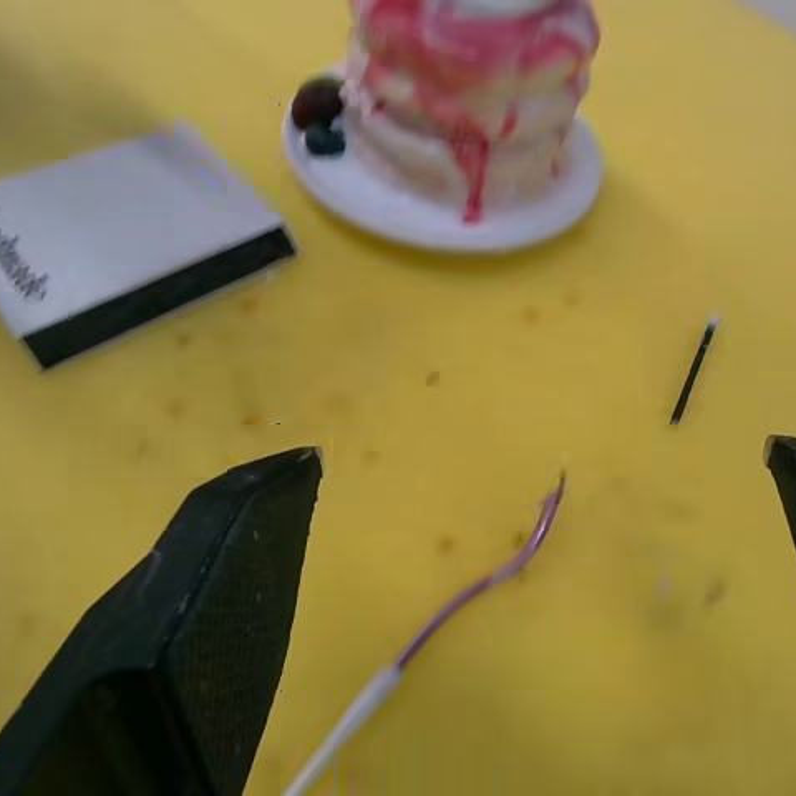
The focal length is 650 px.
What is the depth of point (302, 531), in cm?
9.3
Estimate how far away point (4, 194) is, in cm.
20.2
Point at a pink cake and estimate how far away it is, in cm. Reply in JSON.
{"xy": [465, 90], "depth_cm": 19.5}
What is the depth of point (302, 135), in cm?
23.4
